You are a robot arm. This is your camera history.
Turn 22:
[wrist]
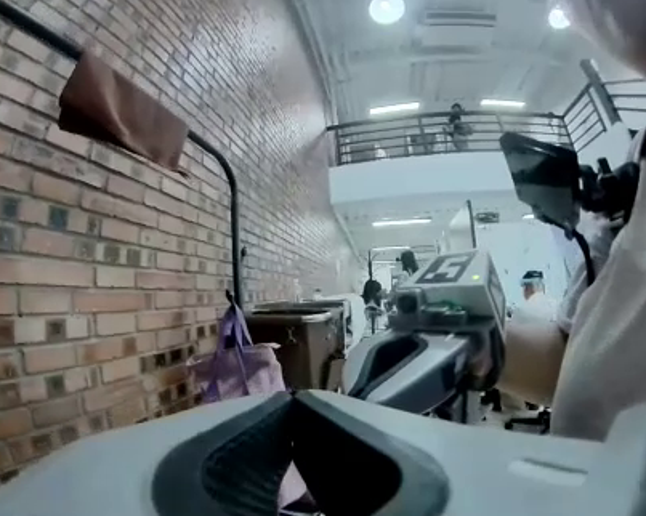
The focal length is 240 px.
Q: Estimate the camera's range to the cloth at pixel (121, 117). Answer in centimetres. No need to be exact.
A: 32 cm.
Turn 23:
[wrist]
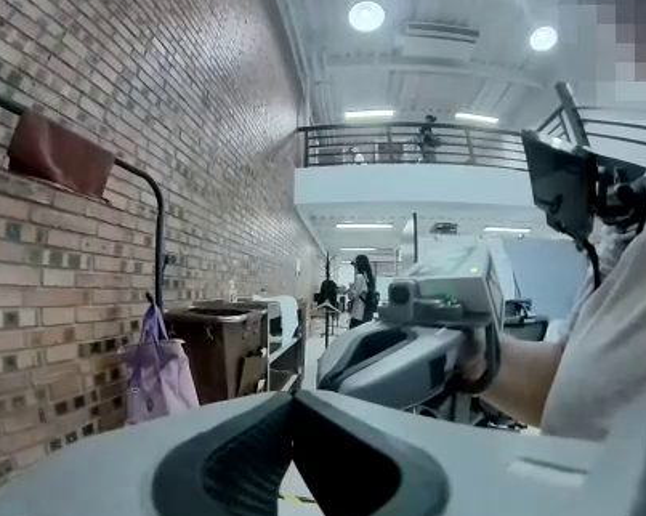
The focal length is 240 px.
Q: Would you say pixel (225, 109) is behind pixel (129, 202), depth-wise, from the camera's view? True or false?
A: True.
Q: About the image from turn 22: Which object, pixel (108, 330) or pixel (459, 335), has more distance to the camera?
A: Pixel (108, 330).
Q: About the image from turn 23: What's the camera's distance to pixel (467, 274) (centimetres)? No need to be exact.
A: 18 cm.
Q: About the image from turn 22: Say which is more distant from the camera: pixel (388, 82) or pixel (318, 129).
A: Pixel (388, 82).
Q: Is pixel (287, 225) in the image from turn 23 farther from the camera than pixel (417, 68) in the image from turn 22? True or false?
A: False.
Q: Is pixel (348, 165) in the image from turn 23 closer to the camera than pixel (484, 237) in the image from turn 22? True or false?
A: False.
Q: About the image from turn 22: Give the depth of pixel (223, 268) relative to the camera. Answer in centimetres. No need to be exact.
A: 99 cm.
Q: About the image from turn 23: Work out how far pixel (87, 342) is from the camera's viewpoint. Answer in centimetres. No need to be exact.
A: 58 cm.
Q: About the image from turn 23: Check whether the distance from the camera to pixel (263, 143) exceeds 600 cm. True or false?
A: False.
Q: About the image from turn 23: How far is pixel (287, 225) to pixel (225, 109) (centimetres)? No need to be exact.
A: 200 cm.
